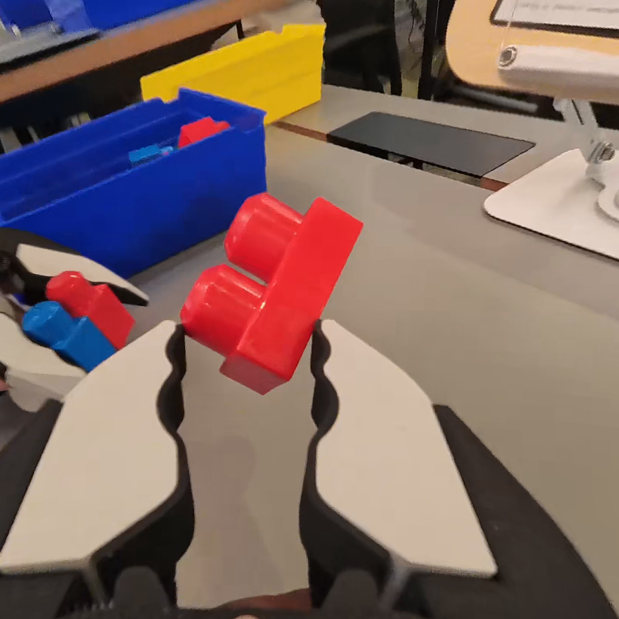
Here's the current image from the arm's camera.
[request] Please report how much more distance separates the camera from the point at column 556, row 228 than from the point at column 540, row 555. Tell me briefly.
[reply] By about 0.335 m.
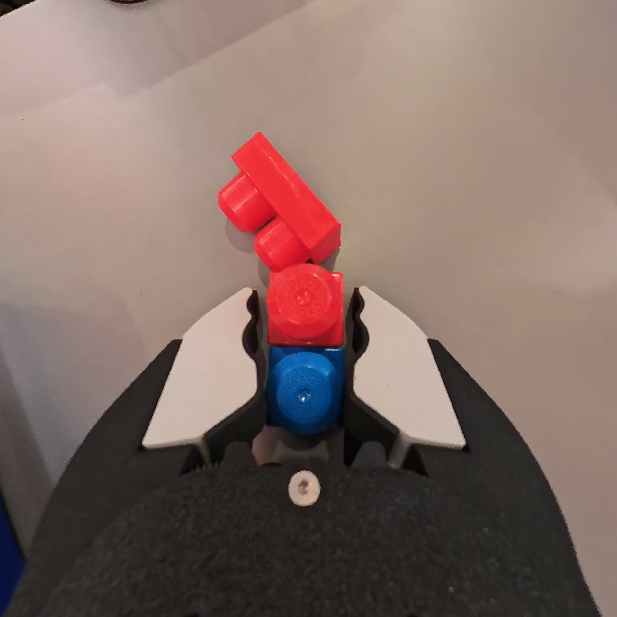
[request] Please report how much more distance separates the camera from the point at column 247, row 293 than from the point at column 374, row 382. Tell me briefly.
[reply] By about 0.042 m.
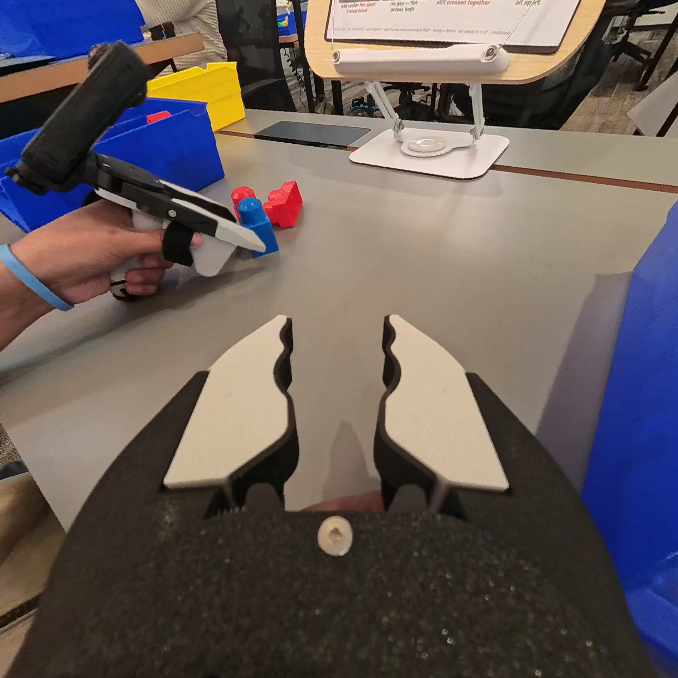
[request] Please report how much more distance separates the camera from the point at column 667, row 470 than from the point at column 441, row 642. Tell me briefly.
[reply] By about 0.057 m.
